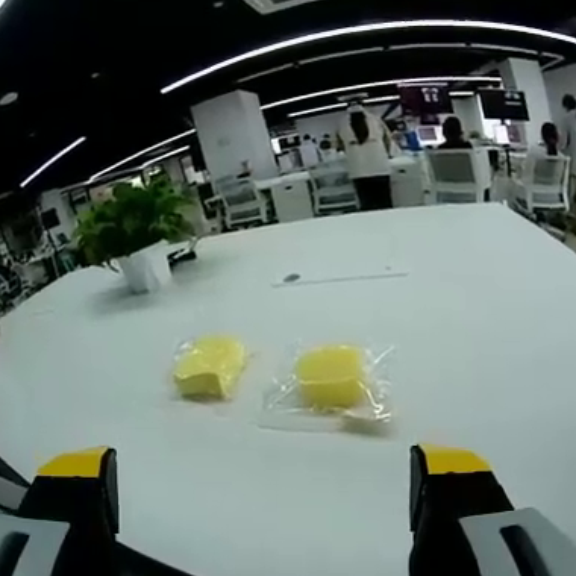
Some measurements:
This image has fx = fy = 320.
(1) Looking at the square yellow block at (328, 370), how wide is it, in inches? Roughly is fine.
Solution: about 3 inches
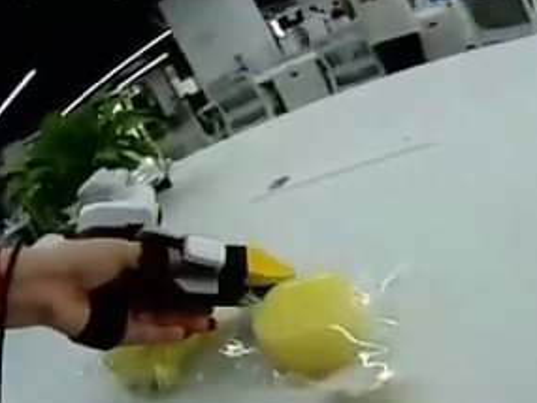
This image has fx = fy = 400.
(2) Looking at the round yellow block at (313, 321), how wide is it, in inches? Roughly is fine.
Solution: about 3 inches
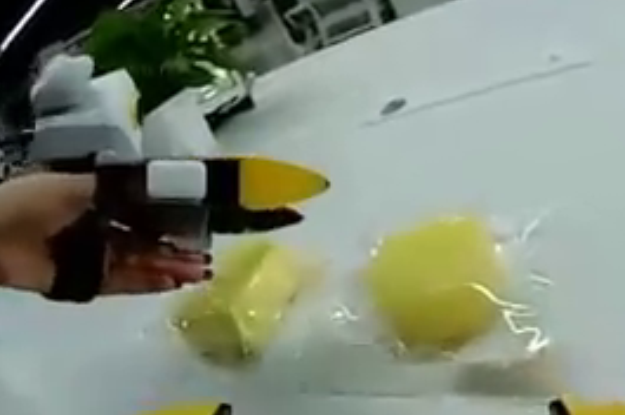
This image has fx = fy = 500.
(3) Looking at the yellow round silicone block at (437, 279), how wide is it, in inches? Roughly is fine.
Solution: about 3 inches
